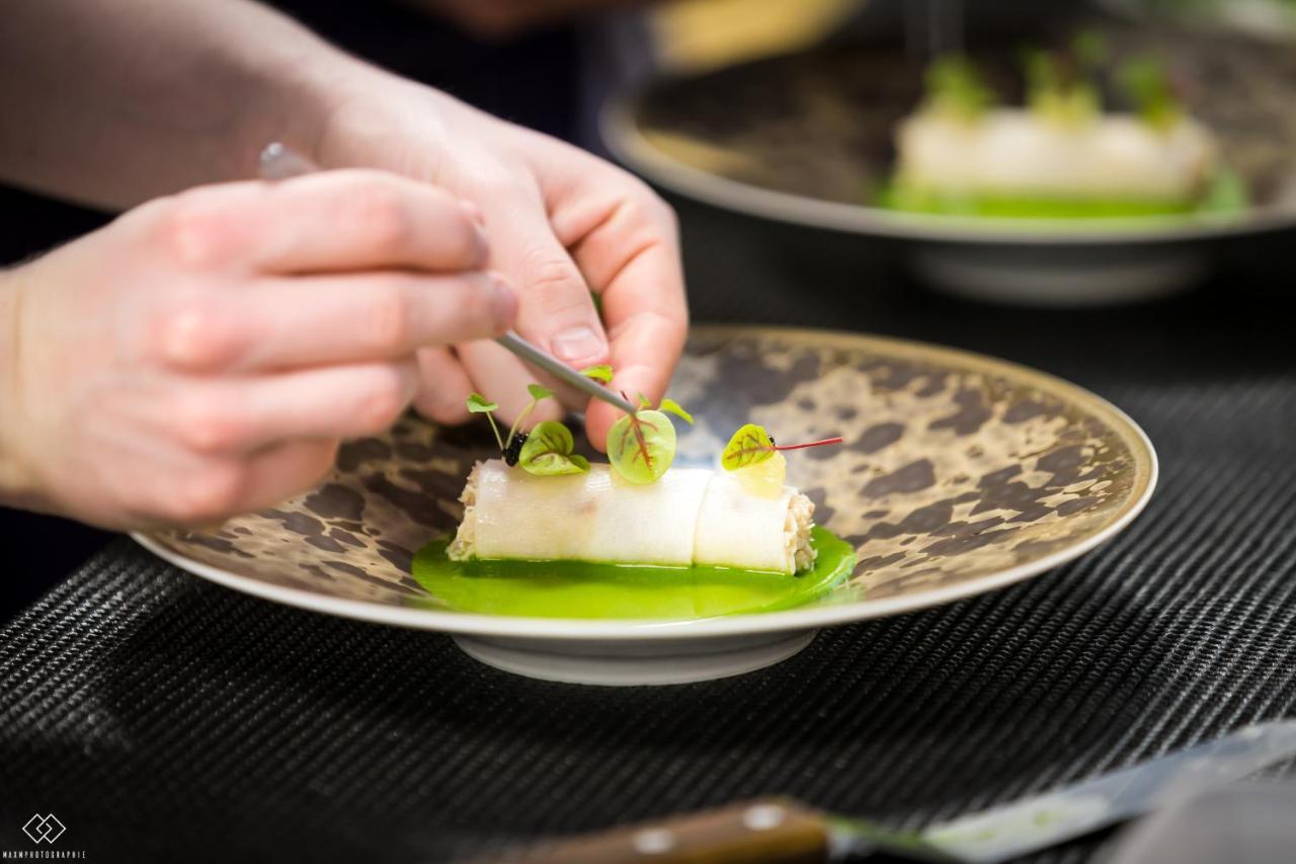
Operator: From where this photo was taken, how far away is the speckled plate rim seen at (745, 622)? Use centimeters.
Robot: Maybe 55.2 cm.
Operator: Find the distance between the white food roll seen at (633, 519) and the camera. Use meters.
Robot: 0.656 m from the camera.
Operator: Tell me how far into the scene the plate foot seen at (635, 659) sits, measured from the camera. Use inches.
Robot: Close to 23.4 in.
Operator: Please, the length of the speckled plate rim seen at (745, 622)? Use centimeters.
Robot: That's around 25.5 cm.
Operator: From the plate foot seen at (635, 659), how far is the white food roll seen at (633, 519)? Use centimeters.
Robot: Around 7.1 cm, point to point.
